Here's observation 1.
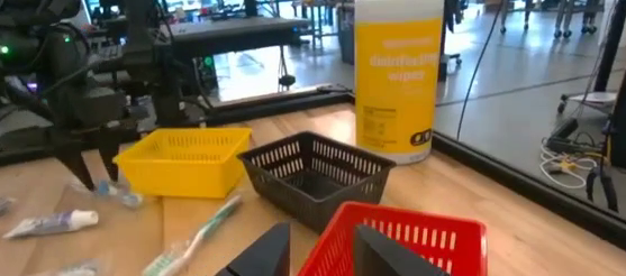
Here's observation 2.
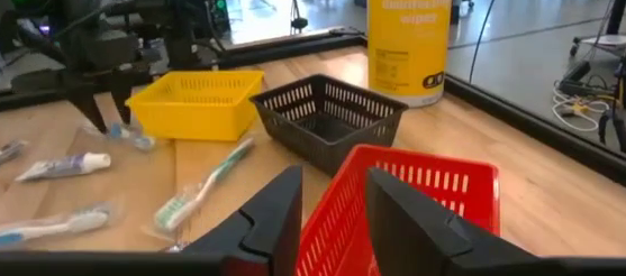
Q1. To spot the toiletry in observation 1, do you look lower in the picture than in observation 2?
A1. Yes.

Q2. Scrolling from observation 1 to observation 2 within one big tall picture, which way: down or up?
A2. Down.

